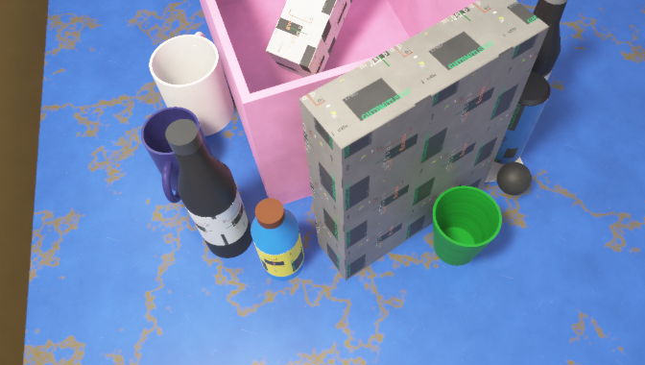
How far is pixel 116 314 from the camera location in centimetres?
66.6

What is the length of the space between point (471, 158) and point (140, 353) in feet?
1.440

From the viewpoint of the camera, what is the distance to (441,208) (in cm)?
65.0

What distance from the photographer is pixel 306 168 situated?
675mm

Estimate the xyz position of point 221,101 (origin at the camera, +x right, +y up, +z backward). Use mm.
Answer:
(-139, 111, -759)

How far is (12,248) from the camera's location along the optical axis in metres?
0.841

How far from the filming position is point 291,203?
73.1 centimetres

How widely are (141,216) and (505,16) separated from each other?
508 millimetres

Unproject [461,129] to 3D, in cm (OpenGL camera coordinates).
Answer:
(13.3, 5.1, -53.0)

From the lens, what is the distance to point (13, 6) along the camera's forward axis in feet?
3.328

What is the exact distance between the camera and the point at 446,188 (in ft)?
2.087

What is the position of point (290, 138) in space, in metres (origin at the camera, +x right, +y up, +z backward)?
(-0.036, 0.048, -0.612)

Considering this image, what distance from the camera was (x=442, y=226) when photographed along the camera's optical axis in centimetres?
68.8

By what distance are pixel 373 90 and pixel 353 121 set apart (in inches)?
1.37

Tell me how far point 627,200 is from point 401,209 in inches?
12.88

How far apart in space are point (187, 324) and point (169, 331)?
0.022 meters

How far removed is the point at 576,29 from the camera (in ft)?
2.832

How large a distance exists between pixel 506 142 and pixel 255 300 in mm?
370
